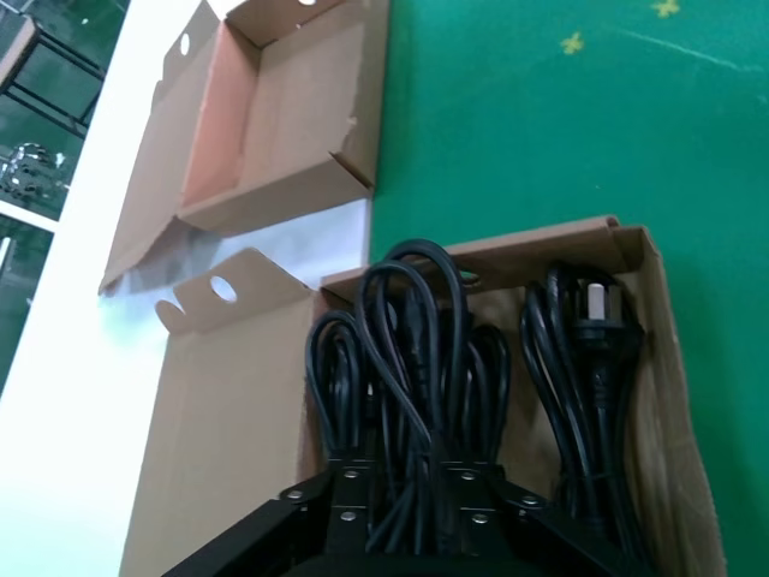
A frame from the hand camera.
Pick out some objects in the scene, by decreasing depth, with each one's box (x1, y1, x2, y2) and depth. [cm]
- metal stool: [0, 16, 105, 138], 223.5 cm
- open cardboard box: [102, 0, 389, 288], 48.2 cm
- open cardboard box: [121, 218, 726, 577], 33.7 cm

